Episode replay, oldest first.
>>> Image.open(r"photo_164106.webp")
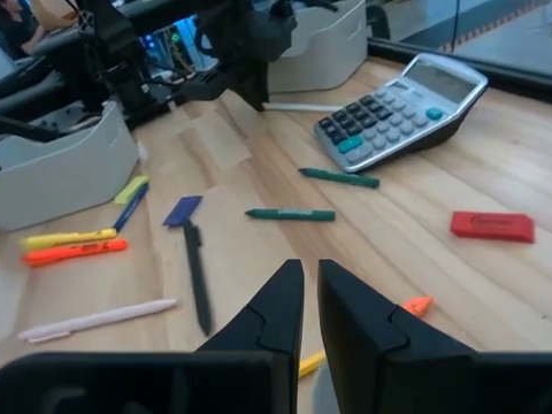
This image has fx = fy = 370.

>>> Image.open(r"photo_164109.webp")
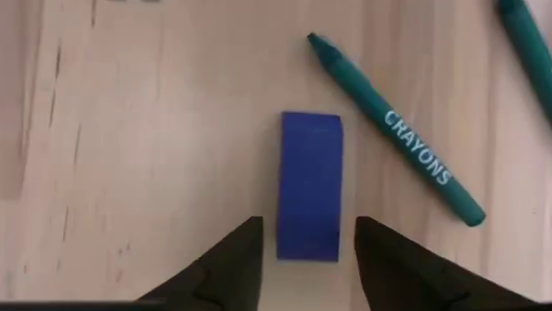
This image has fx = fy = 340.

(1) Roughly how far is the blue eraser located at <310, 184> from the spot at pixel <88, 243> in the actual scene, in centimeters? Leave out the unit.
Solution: 7.5
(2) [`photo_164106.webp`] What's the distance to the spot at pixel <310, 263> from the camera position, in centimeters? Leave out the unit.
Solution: 28.1
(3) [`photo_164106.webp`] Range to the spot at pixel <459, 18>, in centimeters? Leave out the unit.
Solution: 323.3
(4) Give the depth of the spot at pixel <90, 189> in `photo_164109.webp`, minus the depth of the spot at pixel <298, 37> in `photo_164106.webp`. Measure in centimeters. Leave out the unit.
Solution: -52.1
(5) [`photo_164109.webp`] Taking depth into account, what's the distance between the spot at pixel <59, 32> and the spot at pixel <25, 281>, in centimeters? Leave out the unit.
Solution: 8.2
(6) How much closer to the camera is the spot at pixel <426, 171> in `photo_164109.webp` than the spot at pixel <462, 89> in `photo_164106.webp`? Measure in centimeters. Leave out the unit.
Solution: 21.9
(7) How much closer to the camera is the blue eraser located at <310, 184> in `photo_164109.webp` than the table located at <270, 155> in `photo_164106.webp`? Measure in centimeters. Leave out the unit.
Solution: 31.9
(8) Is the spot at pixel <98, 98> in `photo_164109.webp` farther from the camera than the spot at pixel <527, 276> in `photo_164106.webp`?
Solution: no
